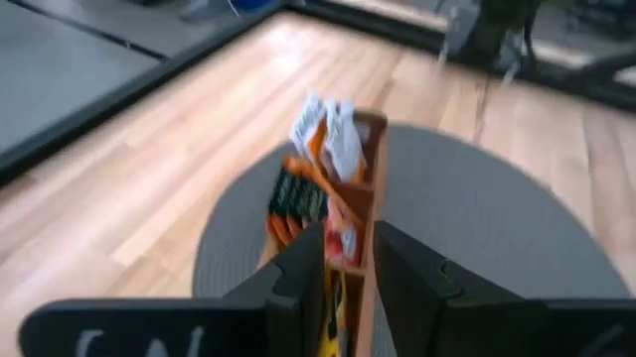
Can you tell me whether pixel x=169, y=103 or pixel x=442, y=285 is closer to the camera? Reply in plain English. -> Of pixel x=442, y=285 and pixel x=169, y=103, the one nearer the lens is pixel x=442, y=285.
Which is the more faraway one, pixel x=351, y=74 or pixel x=385, y=155? Reply in plain English. -> Out of pixel x=351, y=74 and pixel x=385, y=155, the one further from the camera is pixel x=351, y=74.
Give an estimate of the distance between pixel x=385, y=155 and pixel x=425, y=276. No need to be exact. Reply in plain English. -> Pixel x=385, y=155 and pixel x=425, y=276 are 23 cm apart.
If I'm looking through this camera, how far away is pixel x=488, y=224? No need to be exact. Reply in plain English. -> In this image, the depth of pixel x=488, y=224 is roughly 31 cm.
